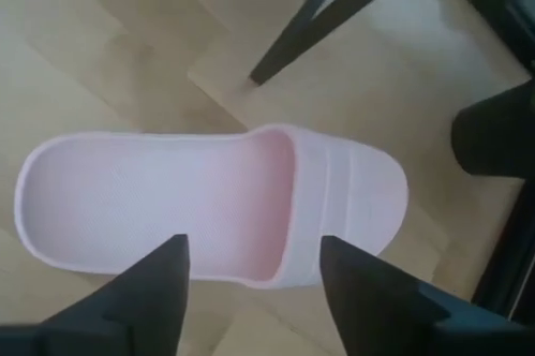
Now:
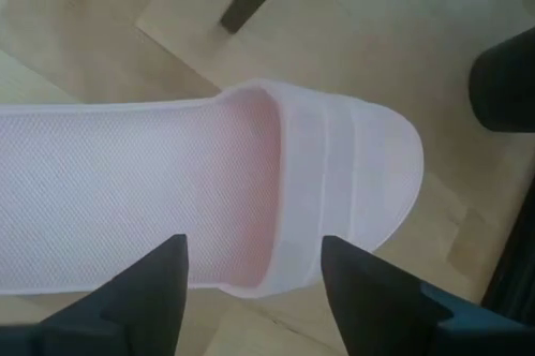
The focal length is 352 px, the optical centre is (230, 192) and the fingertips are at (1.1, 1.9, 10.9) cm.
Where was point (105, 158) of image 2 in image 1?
[163, 174]
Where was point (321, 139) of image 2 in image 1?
[325, 170]
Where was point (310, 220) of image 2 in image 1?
[314, 230]
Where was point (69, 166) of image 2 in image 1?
[137, 179]
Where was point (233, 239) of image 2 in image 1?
[252, 242]
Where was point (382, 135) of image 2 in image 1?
[373, 171]
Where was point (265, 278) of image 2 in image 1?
[277, 274]
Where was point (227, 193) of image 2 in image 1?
[251, 207]
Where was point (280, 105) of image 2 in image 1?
[294, 142]
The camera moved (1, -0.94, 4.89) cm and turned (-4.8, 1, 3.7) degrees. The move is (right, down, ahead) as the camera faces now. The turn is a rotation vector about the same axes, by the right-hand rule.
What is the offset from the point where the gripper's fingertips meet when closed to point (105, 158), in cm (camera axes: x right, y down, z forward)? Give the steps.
In image 1: (163, 174)
Lens distortion: small
With the camera's turn undone = (163, 174) rotated by (4.8, -1, -3.7) degrees = (154, 149)
Shift in x = 154 - 105 = 49 px
Pixels from centre = 154 - 230 = -76 px
Depth = (focal length * move right - pixels from centre * move ahead) / shift = (352 * 1 - (-76) * 4.89) / 49 = (352 - (-371.64)) / 49 = 723.64 / 49 = 14.8 cm
Right of the camera = (x - centre x) * depth / focal length = (105 - 230) * 14.8 / 352 = -5.3 cm
Down from the camera = (y - centre y) * depth / focal length = (158 - 192) * 14.8 / 352 = -1.4 cm
From the fingertips = (right, down, depth) - fingertips = (-5.3, -1.4, 14.8) - (1.1, 1.9, 10.9) = (-6.4, -3.3, 3.9) cm
If I closed now, would that point be between the fingertips? no
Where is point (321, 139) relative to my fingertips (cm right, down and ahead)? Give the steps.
In image 1: (325, 170)
Lens distortion: small
With the camera's turn undone = (325, 170) rotated by (4.8, -1, -3.7) degrees = (317, 134)
Shift in y = 134 - 139 = -5 px, too small to triangulate
Depth by eye ~ 15.4 cm
Right of the camera = (x - centre x) * depth / focal length = (321 - 230) * 15.4 / 352 = 4.0 cm
Down from the camera = (y - centre y) * depth / focal length = (139 - 192) * 15.4 / 352 = -2.3 cm
From the fingertips = (right, down, depth) - fingertips = (4.0, -2.3, 15.4) - (1.1, 1.9, 10.9) = (2.9, -4.2, 4.5) cm
If I closed now, would that point be between the fingertips? no
